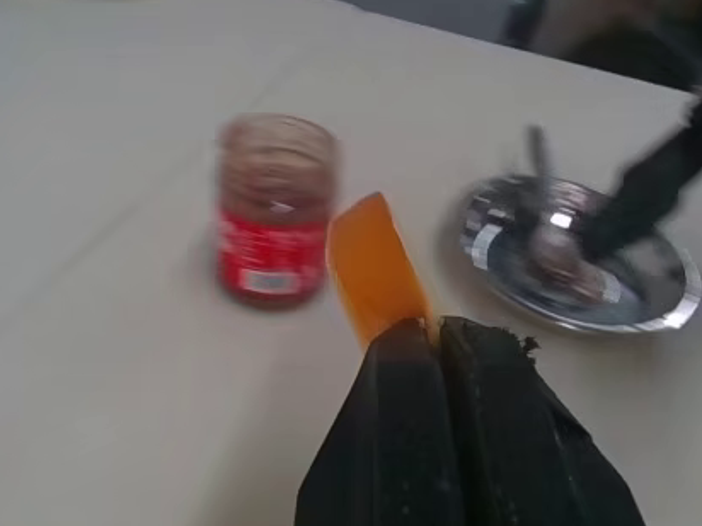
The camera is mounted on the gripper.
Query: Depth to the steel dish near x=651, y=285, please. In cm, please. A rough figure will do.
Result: 38 centimeters
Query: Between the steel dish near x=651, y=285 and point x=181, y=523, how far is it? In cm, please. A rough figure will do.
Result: 28 centimeters
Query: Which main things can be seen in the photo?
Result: A jar with a red label, a shiny metal plate with a utensil-like item on it, an orange flat-looking piece, and dark gripper parts are on or above a pale table.
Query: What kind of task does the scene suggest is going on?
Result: It looks like a food-handling task at a table, though the exact step isn't clear.
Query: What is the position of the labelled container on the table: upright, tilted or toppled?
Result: Upright
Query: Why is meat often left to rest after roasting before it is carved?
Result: Resting helps the meat hold on to its juices when it is cut.
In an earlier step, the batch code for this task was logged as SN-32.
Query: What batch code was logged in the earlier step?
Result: The batch code logged was SN-32.
